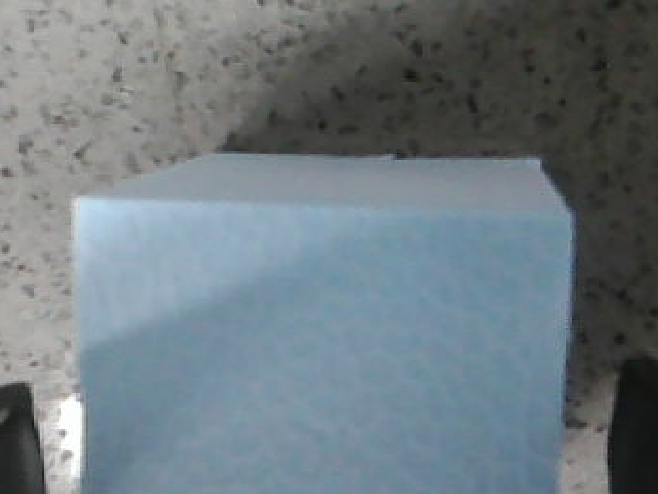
Comparing how far point [264, 294] and point [79, 102] are from the camera, the nearer is point [264, 294].
For point [100, 250] versus point [338, 136], closer to the camera is point [100, 250].
Point [344, 271] is at a depth of 11.1 cm.
The range from the camera to point [216, 227] is 11.3 cm.
